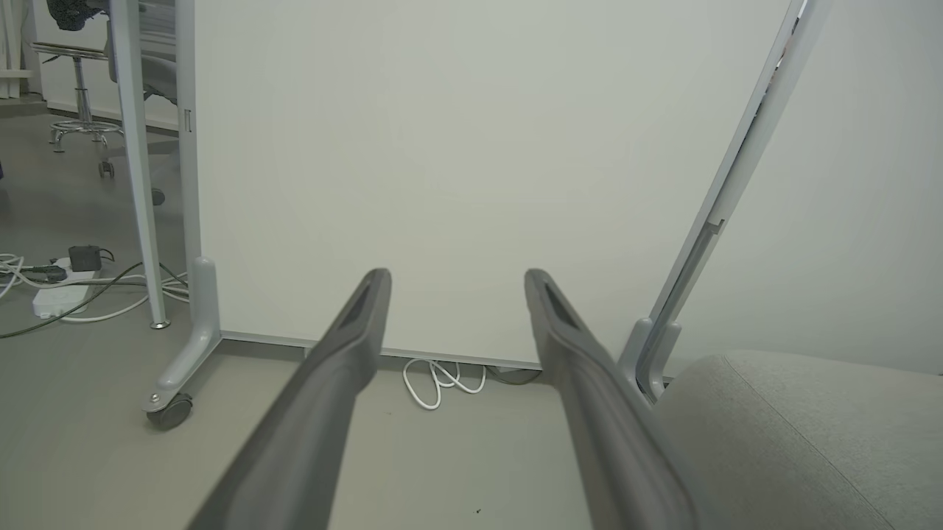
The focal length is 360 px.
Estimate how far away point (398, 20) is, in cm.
55.2
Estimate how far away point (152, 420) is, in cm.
58.5
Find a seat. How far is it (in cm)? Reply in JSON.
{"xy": [807, 433], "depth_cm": 42.1}
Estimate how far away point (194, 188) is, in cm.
62.2
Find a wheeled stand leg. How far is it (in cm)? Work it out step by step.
Pixel: (168, 405)
Endpoints: (160, 428), (215, 278)
Span in pixels = sqrt((215 - 160)**2 + (428 - 278)**2) = 160 px
Physical span ~ 27.2 cm
Distance from the camera = focal length * physical span / span in pixels = 360 * 27.2 / 160 = 61.2 cm
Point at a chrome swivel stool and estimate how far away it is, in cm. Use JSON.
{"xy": [83, 126], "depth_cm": 198.7}
